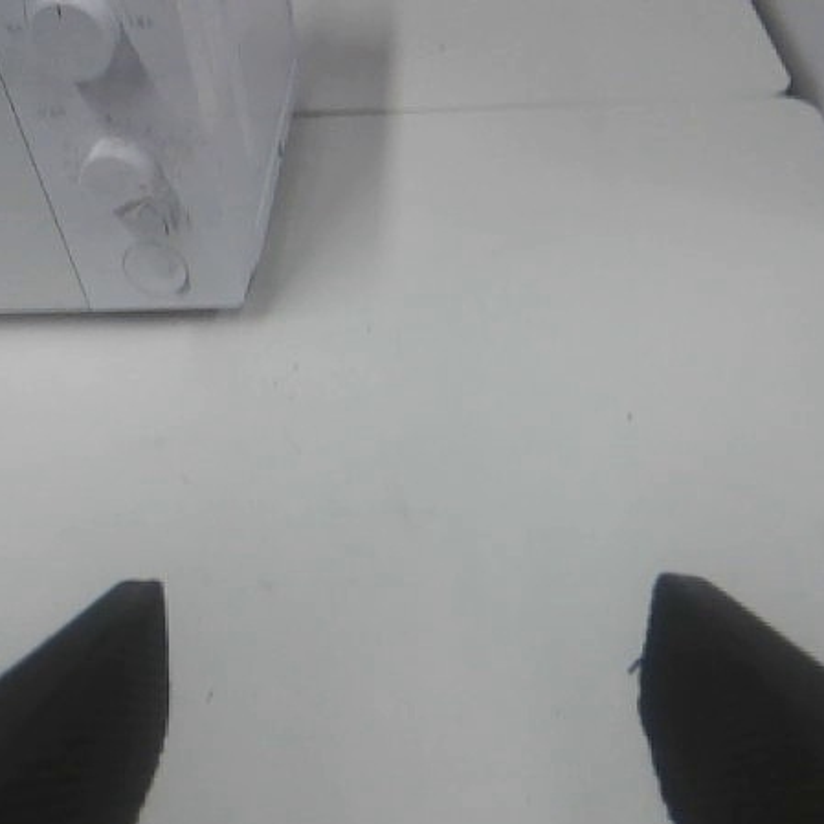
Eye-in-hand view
Measured in the wrist cam image, the boxy white microwave oven's vertical distance from the end effector's aim line is 0.9 inches up.
The round button at <156, 270> sits 17.2 inches from the gripper's fingertips.
To line up with the boxy white microwave oven, the gripper must shift left.
